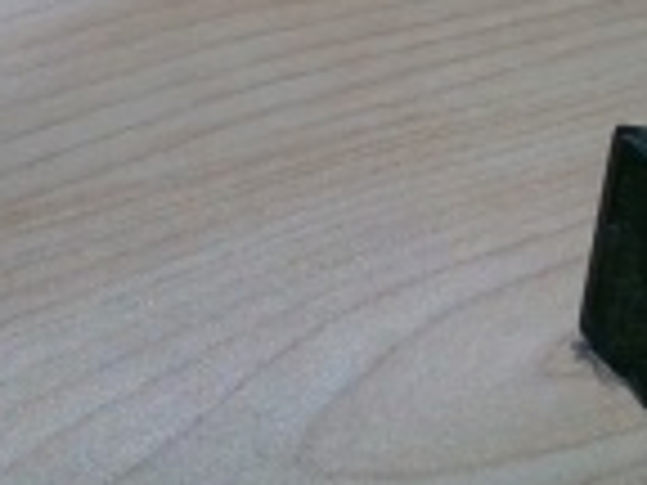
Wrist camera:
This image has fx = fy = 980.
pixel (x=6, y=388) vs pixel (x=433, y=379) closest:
pixel (x=6, y=388)
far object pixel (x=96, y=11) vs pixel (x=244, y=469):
pixel (x=96, y=11)
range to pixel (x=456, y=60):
17 cm
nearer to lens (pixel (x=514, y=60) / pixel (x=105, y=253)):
pixel (x=105, y=253)
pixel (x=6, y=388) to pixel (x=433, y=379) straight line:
6 cm
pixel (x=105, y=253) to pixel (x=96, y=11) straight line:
5 cm
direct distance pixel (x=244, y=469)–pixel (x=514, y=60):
9 cm
